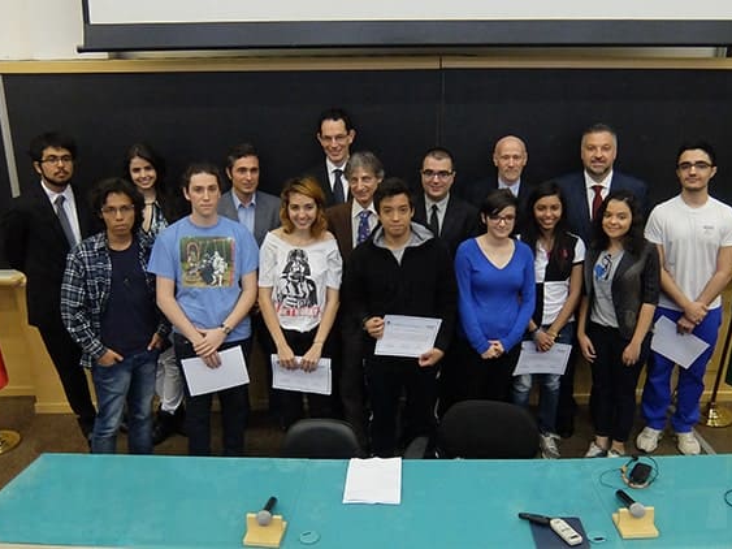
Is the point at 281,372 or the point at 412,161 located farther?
the point at 412,161

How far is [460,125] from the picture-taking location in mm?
3564

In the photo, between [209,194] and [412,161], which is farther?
[412,161]

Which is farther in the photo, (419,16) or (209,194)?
(419,16)

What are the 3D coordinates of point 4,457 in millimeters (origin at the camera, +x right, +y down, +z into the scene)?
(-1997, 1009, 3460)

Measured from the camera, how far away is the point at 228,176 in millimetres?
3462

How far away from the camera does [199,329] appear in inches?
111

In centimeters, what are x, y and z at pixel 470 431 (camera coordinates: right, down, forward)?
(41, 61, 246)

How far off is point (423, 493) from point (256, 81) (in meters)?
2.47

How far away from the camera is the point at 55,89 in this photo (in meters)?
3.50

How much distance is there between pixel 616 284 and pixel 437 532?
1664 mm

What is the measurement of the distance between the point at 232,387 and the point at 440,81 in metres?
2.00

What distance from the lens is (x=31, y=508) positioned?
1901 mm

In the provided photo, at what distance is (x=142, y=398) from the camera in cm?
294

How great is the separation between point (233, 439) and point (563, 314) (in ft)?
5.71

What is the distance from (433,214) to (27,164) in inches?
92.5

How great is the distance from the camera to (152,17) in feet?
10.9

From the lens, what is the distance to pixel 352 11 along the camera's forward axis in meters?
3.35

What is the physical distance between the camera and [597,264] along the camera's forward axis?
3034 mm

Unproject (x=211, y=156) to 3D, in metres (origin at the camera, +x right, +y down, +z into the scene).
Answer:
(-0.89, -0.68, 3.61)

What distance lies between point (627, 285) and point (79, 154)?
9.89ft
